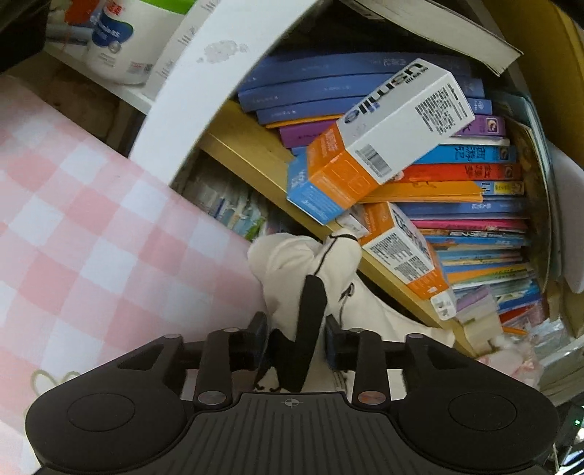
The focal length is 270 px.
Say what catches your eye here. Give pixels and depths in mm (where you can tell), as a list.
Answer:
- white tub (110, 44)
- white frame post (204, 73): 122 mm

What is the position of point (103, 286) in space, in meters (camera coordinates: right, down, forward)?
(-0.096, 0.017, 0.113)

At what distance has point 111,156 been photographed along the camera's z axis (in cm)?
14.9

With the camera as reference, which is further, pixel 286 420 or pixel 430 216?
pixel 430 216

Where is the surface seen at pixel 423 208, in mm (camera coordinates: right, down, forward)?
(149, -50, 283)

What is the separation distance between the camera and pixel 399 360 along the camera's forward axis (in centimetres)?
8.9

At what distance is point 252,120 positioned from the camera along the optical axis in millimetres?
224

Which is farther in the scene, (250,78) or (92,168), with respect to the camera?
(250,78)

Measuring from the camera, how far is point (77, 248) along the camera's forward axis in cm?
11.0

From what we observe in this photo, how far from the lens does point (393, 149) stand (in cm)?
16.2

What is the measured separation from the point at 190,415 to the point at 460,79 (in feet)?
0.984

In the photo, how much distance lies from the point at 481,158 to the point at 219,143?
0.260 meters

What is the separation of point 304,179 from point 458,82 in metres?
0.183

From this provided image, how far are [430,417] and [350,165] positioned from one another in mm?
157

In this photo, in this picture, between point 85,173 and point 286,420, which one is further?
point 85,173

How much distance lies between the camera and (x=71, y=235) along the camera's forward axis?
11.0 cm

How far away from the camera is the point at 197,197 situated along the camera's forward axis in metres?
0.242

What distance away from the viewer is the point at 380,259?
0.260 metres
